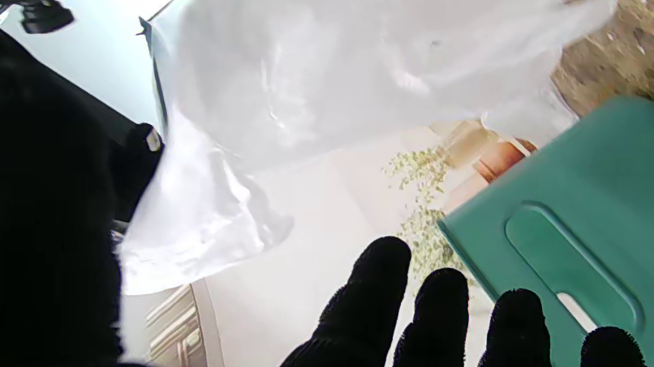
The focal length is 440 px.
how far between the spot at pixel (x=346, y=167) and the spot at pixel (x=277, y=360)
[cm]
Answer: 38.5 centimetres
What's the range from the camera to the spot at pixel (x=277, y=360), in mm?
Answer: 778 millimetres
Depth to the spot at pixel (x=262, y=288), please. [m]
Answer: 0.880 metres
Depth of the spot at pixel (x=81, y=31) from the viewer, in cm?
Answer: 246.5 centimetres
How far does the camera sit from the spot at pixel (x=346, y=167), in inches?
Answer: 35.7 inches
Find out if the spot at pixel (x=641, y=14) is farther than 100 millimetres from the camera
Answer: yes
